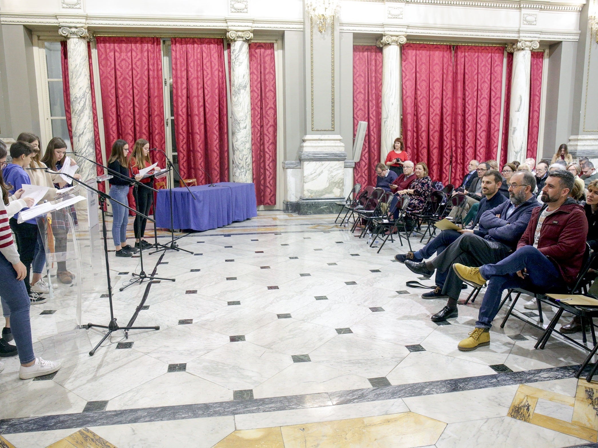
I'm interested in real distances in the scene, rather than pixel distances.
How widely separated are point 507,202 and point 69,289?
3.95 meters

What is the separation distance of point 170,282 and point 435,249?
2541 millimetres

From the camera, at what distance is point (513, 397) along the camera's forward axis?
255 centimetres

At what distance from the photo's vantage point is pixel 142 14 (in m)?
8.27

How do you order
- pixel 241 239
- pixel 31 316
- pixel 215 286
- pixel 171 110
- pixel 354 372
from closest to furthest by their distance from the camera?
1. pixel 354 372
2. pixel 31 316
3. pixel 215 286
4. pixel 241 239
5. pixel 171 110

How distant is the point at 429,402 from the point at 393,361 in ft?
1.64

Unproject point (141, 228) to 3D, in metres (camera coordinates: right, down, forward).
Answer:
(-2.10, 0.06, 6.37)

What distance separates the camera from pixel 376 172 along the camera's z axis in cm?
863

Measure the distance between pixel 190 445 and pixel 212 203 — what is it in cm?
551

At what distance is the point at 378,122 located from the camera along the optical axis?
31.4ft

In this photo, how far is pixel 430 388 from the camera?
104 inches

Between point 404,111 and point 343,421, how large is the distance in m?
8.14

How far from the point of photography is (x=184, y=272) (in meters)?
5.07

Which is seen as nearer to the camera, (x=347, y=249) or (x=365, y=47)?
(x=347, y=249)

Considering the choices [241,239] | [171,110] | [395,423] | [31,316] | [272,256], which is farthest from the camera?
[171,110]

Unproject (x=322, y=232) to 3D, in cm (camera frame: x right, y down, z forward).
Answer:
(35, 13, 723)

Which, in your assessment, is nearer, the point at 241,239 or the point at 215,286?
the point at 215,286

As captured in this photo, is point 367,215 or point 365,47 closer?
point 367,215

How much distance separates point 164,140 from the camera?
8.98m

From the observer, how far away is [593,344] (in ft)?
10.1

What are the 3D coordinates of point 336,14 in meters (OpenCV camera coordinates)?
(0.67, -3.79, 8.61)

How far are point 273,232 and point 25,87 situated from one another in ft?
16.6

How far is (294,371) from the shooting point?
286cm
